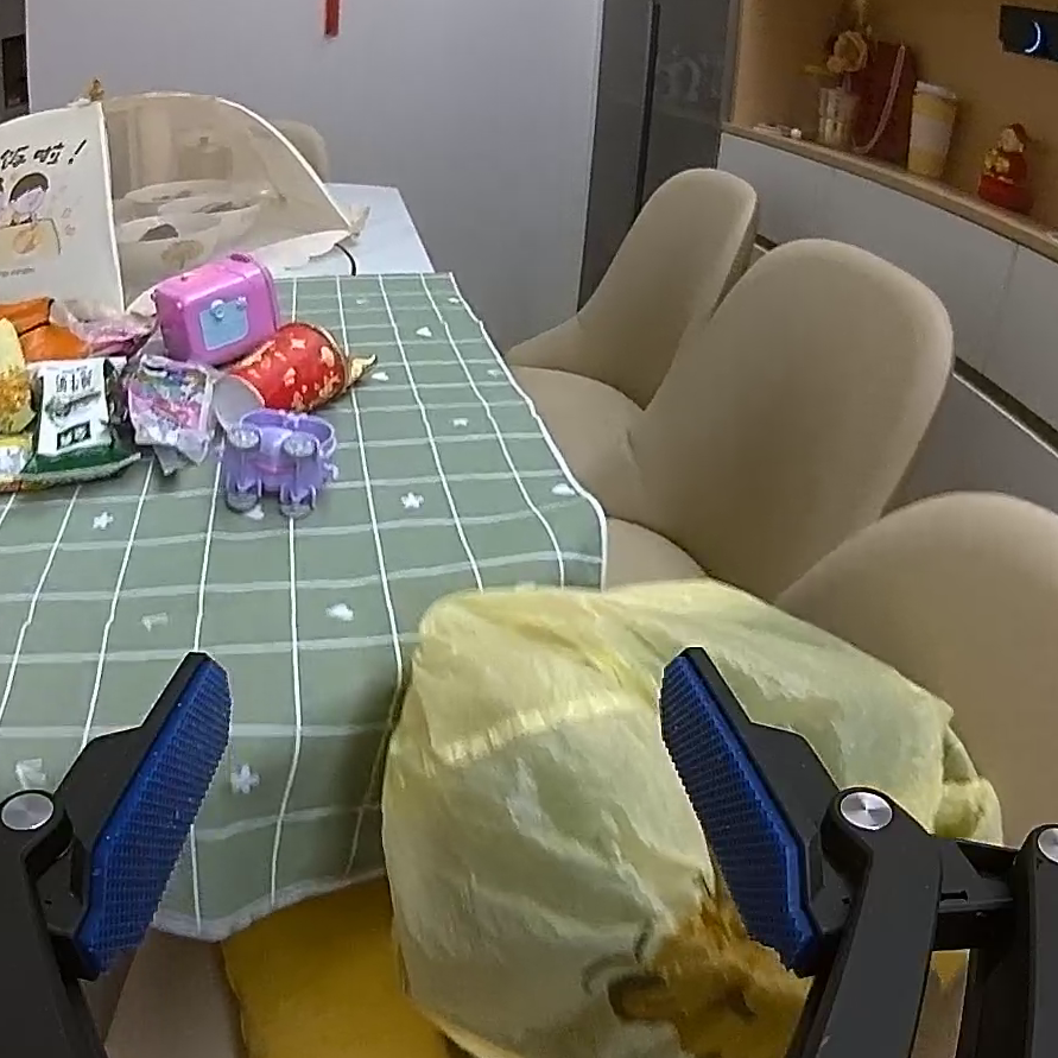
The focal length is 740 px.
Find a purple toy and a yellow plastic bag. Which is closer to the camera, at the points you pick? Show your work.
Purple toy: pixel (274, 453), depth ~ 42.9 cm
Yellow plastic bag: pixel (571, 941), depth ~ 19.2 cm
Depths: 19.2 < 42.9
Closer: yellow plastic bag
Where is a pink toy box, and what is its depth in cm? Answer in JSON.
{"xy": [215, 312], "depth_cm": 58.1}
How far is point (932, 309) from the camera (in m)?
0.589
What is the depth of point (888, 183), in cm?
86.7
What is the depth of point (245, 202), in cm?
96.4
